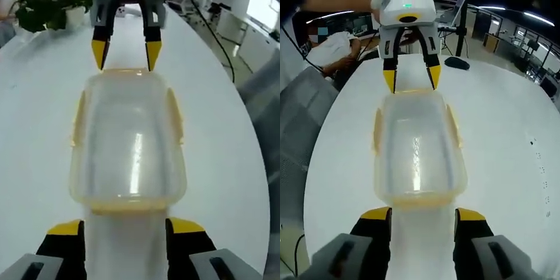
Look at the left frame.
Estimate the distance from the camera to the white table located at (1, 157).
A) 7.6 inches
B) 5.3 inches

A

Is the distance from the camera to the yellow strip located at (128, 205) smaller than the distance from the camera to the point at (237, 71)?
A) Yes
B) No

A

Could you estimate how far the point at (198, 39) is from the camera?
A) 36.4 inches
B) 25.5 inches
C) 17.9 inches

C

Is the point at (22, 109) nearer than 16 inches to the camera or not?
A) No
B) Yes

B

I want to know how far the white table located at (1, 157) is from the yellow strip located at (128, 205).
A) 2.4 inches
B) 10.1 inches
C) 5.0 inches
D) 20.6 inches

B

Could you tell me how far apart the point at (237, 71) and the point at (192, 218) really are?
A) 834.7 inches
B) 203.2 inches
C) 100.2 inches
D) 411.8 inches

C

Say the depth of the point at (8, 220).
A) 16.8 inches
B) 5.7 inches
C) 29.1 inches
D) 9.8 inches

B

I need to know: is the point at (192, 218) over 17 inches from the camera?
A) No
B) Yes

A

